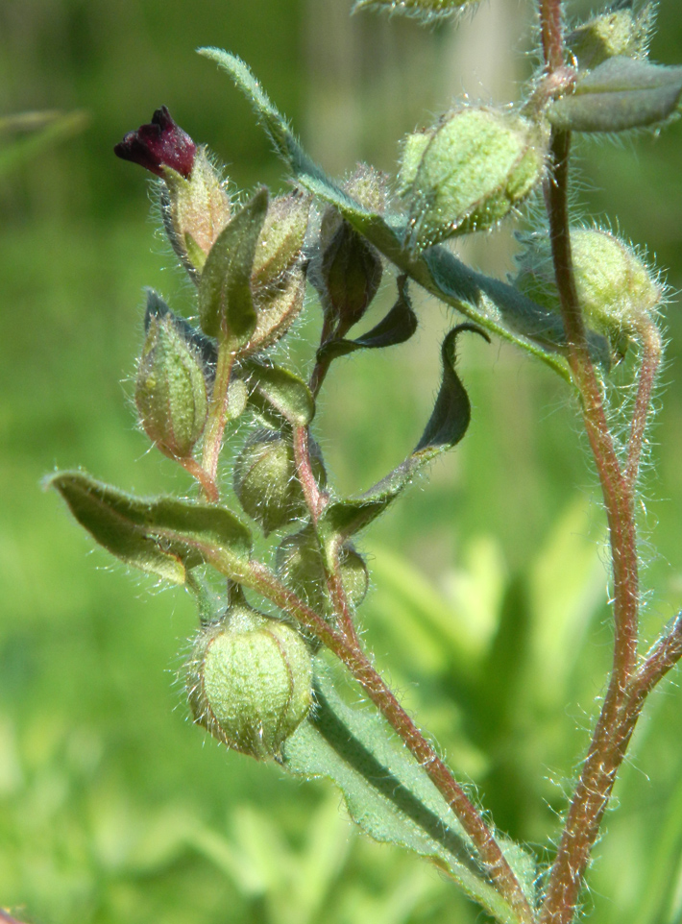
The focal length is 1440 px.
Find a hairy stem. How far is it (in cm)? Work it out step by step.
Pixel: (643, 398)
Opposite edges: (631, 490), (652, 323)
Span in the image = √((652 − 631)² + (490 − 323)²) = 168 px
Real span ≈ 1.2 cm
Depth = focal length × real span / span in the image = 1440 × 1.2 / 168 = 10.3 cm
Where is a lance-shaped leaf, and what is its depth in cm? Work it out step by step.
Pixel: (427, 264)
Opposite edges: (200, 51), (606, 368)
Span in the image = √((606 − 200)² + (368 − 51)²) = 515 px
Real span ≈ 3.4 cm
Depth = focal length × real span / span in the image = 1440 × 3.4 / 515 = 9.5 cm
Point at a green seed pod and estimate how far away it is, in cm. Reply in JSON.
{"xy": [469, 172], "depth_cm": 8.6}
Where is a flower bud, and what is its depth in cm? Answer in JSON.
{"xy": [170, 388], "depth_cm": 9.0}
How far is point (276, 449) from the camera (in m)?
0.100
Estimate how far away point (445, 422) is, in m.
0.100
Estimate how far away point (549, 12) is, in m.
0.091
